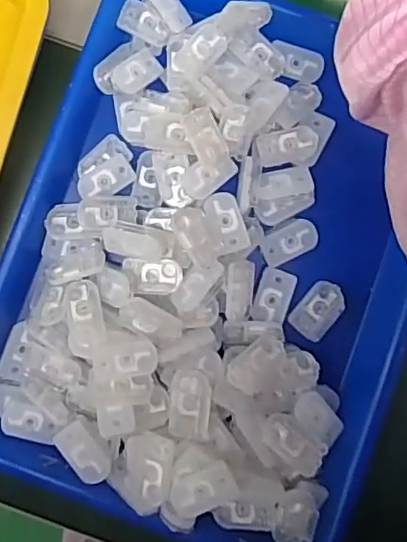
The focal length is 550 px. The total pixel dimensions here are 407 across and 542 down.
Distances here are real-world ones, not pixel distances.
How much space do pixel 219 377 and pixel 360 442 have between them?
0.095 m

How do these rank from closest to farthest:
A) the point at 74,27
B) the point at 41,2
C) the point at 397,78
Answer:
the point at 397,78, the point at 41,2, the point at 74,27

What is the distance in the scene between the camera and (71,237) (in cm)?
34.3

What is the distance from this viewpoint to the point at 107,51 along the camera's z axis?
33.5 cm

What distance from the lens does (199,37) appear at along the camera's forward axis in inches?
12.89

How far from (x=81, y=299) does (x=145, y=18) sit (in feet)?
0.599

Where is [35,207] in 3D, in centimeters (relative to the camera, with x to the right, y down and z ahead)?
(-10.5, -3.9, 33.5)

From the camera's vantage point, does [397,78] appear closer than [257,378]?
Yes

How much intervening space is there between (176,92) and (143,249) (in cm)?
10.4

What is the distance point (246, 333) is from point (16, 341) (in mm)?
145

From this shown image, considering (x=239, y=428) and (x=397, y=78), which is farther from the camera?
(x=239, y=428)

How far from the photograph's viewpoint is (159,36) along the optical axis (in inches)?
13.26

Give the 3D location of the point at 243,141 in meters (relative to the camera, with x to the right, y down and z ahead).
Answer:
(0.025, -0.081, 0.342)

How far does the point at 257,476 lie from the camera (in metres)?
0.351

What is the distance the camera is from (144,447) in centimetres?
34.1

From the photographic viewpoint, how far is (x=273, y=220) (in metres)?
0.364

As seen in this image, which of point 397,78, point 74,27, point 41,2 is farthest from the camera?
point 74,27

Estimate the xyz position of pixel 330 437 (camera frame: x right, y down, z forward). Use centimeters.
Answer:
(7.6, 9.9, 37.8)

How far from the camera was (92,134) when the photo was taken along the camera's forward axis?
1.165ft

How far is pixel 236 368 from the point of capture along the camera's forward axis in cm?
34.4

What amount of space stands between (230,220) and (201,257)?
1.28 inches
